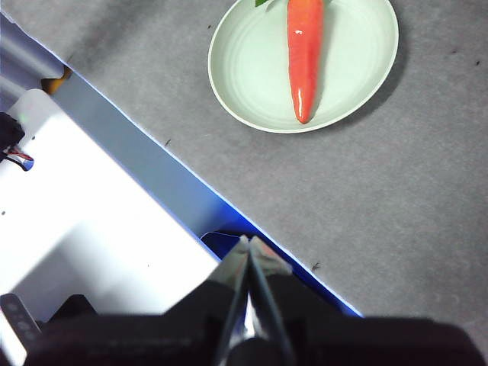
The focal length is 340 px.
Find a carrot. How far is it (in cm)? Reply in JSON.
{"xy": [306, 13], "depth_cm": 36.4}
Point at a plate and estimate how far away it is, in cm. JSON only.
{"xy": [248, 53], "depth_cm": 40.5}
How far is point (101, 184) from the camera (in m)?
0.410
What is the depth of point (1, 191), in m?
0.451
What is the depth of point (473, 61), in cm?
33.0
